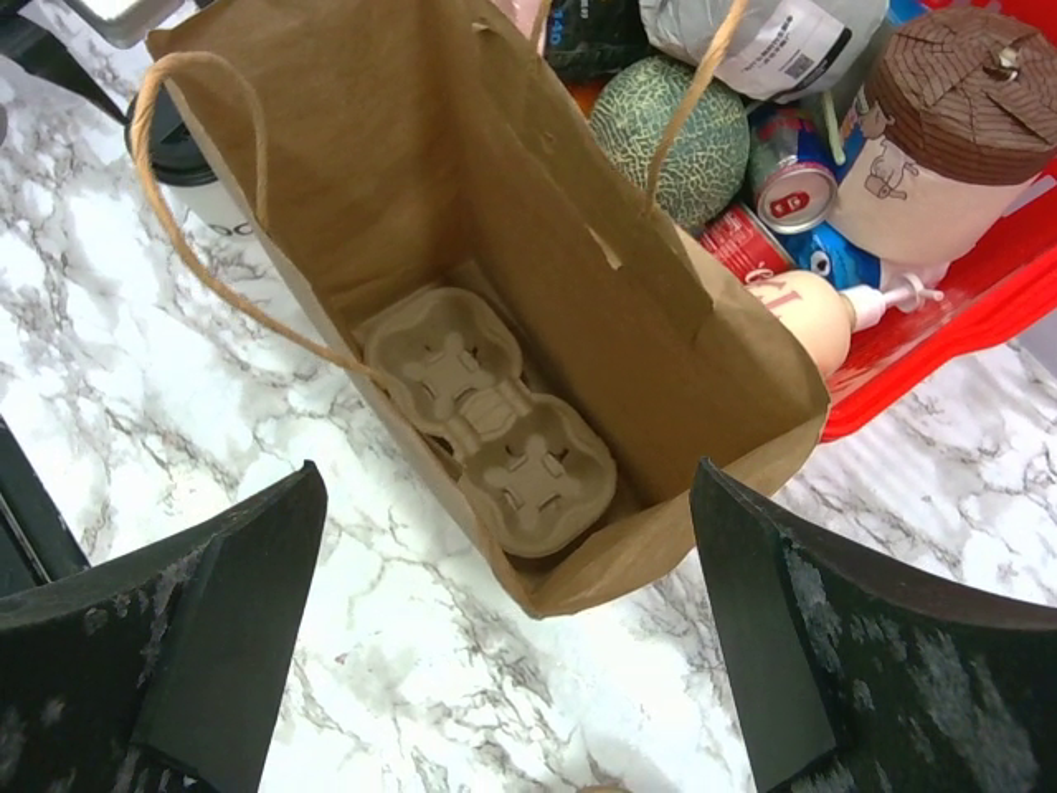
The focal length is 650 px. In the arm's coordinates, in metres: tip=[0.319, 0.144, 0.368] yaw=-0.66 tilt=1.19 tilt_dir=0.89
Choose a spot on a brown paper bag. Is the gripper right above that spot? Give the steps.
Brown paper bag: at (435, 157)
Spot straight below the gripper: (499, 576)
Gap right in the picture ≈ -0.042 m
Gap up in the picture ≈ 0.241 m
Picture right, in the arm's axes = (cos(yaw), sin(yaw)) = (cos(-0.66), sin(-0.66)) = (0.790, -0.613)
Picture up, in the arm's axes = (-sin(yaw), cos(yaw)) = (0.613, 0.790)
Move = gap right * picture right + gap up * picture up = -0.042 * (0.790, -0.613) + 0.241 * (0.613, 0.790) = (0.115, 0.216) m
Target = tip + move = (0.319, 0.144) + (0.115, 0.216) = (0.434, 0.360) m
Distance to move = sqrt(0.115^2 + 0.216^2) = 0.245 m
Lined up (within 0.02 m)? 0.245 >= 0.02, so no
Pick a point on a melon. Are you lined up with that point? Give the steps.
Melon: at (702, 174)
Spot straight below the gripper: (499, 576)
Gap right in the picture ≈ 0.132 m
Gap up in the picture ≈ 0.248 m
Picture right, in the arm's axes = (cos(yaw), sin(yaw)) = (cos(-0.66), sin(-0.66)) = (0.790, -0.613)
Picture up, in the arm's axes = (-sin(yaw), cos(yaw)) = (0.613, 0.790)
Move = gap right * picture right + gap up * picture up = 0.132 * (0.790, -0.613) + 0.248 * (0.613, 0.790) = (0.256, 0.115) m
Target = tip + move = (0.319, 0.144) + (0.256, 0.115) = (0.575, 0.259) m
Distance to move = sqrt(0.256^2 + 0.115^2) = 0.281 m
Lined up (within 0.02 m)? 0.281 >= 0.02, so no
